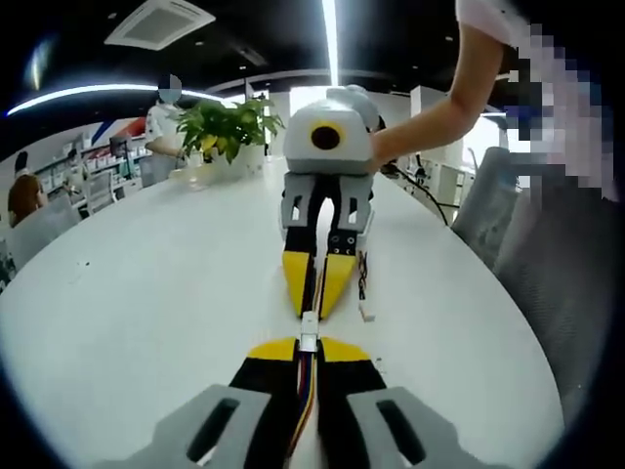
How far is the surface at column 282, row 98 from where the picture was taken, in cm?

471.6 cm

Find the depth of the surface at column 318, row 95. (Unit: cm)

459.9 cm

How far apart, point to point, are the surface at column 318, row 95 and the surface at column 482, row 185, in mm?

5845 mm

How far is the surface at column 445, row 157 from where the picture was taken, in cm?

371.1 cm

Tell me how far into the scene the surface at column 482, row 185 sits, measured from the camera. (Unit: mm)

241 mm

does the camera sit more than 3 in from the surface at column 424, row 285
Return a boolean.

true

